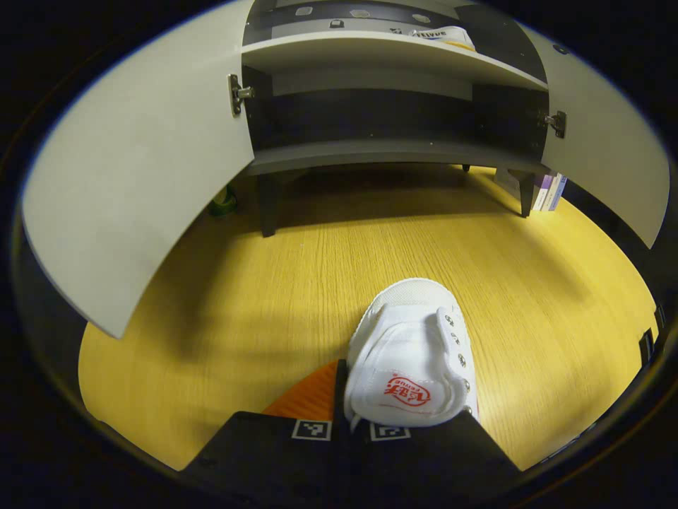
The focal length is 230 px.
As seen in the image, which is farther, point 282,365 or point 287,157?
point 287,157

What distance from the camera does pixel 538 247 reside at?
264 millimetres

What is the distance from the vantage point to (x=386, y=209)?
0.35 metres

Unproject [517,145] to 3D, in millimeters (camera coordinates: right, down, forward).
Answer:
(339, -241, 281)

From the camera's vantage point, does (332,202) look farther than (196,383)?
Yes

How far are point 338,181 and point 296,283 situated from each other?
0.29m

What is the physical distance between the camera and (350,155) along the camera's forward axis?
0.23 m

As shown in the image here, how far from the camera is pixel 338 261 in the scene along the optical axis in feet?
0.90

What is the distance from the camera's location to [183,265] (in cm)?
28.4

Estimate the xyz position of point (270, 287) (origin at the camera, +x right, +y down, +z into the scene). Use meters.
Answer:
(-0.079, 0.043, 0.249)

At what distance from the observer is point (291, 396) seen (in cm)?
9.5

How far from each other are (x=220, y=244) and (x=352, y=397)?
31.1 centimetres

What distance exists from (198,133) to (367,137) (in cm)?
24.3

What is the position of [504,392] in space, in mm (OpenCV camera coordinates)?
(150, 145, 125)

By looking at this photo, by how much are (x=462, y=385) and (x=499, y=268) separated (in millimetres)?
232

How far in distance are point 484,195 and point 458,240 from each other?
0.20m

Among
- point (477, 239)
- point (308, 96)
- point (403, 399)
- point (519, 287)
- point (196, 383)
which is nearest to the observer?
point (403, 399)

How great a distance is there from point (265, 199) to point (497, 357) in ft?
1.14

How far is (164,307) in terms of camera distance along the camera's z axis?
8.88 inches

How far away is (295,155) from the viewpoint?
23.3 centimetres

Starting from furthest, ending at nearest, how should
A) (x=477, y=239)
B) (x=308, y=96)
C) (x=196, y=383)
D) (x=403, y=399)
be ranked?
(x=308, y=96) → (x=477, y=239) → (x=196, y=383) → (x=403, y=399)

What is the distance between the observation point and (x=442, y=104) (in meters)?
0.37
